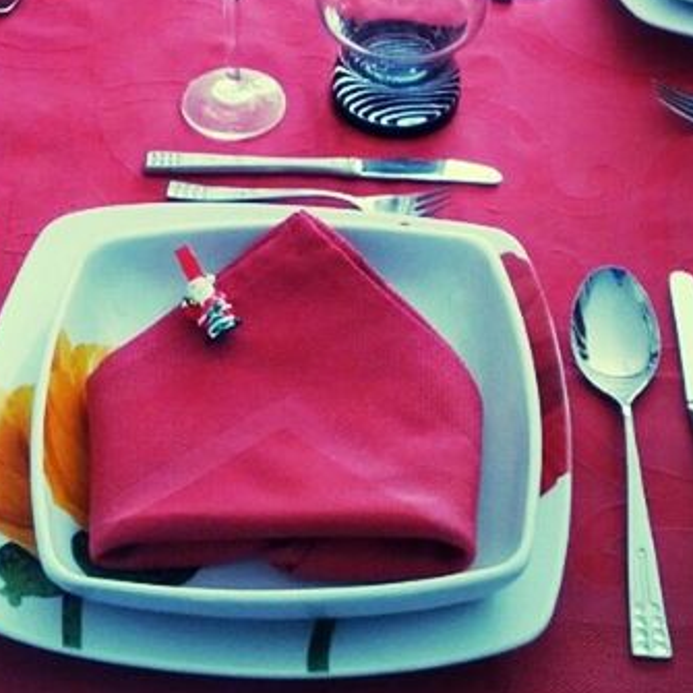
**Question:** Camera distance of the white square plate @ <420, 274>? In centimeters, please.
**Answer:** 121.7 centimeters

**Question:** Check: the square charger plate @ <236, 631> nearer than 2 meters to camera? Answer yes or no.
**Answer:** Yes

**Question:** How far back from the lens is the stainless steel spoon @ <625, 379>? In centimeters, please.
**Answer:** 118.8 centimeters

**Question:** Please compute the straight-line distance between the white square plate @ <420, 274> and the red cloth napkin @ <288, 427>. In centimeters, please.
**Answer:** 11.1 centimeters

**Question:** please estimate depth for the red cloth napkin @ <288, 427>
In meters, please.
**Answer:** 1.142 meters

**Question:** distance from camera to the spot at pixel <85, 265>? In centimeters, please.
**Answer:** 120.6 centimeters

